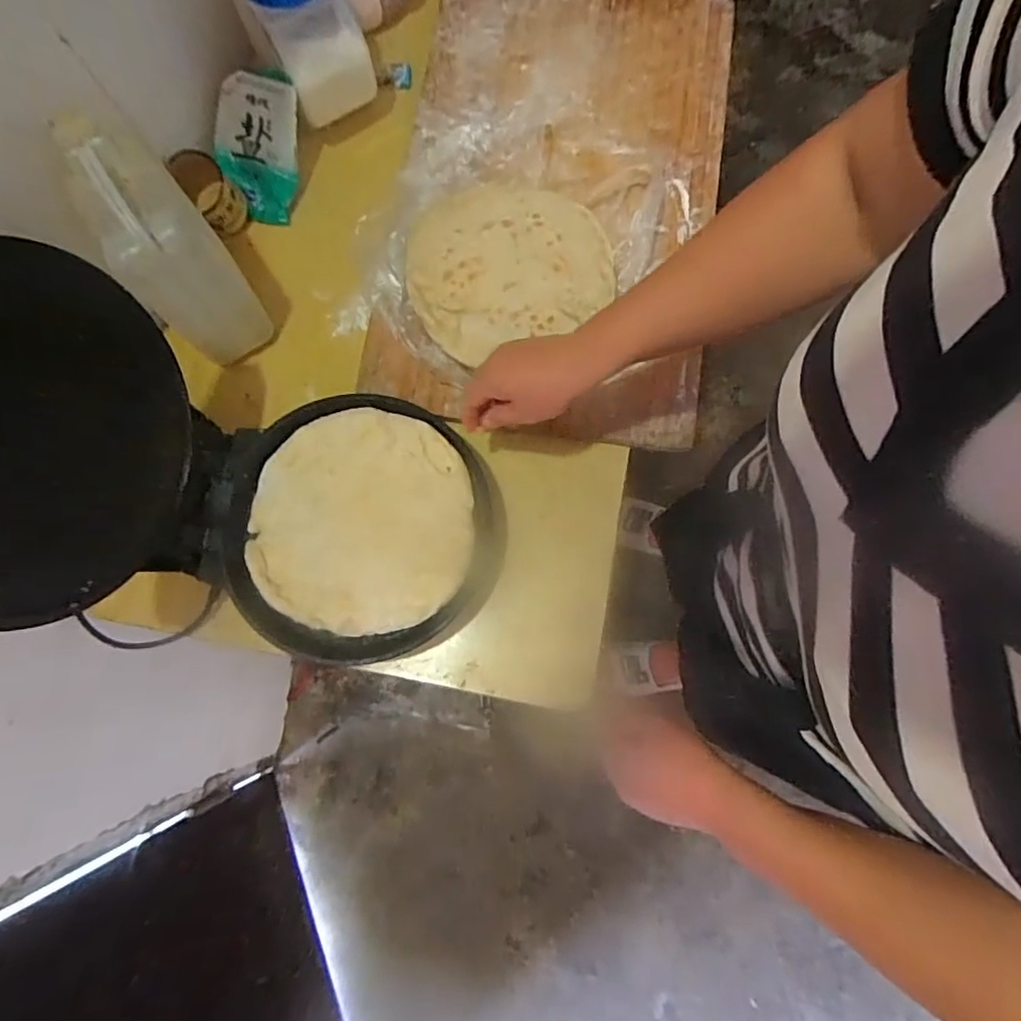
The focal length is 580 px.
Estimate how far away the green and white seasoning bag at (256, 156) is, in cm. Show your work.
Edge pixels: (256, 73), (256, 222)
Physical size ≈ 18.9 cm
Size in pixels = 222 - 73 = 149 px
Depth = focal length * physical size / size in pixels = 580 * 18.9 / 149 = 73.6 cm
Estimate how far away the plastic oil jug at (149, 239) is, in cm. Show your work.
Edge pixels: (57, 117), (243, 358)
Physical size ≈ 32.1 cm
Size in pixels = sqrt((243 - 57)^2 + (358 - 117)^2) = 304 px
Depth = focal length * physical size / size in pixels = 580 * 32.1 / 304 = 61.2 cm
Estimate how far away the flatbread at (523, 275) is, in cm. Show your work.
Edge pixels: (408, 301), (602, 228)
Physical size ≈ 23.5 cm
Size in pixels = sqrt((602 - 408)^2 + (301 - 228)^2) = 207 px
Depth = focal length * physical size / size in pixels = 580 * 23.5 / 207 = 65.8 cm
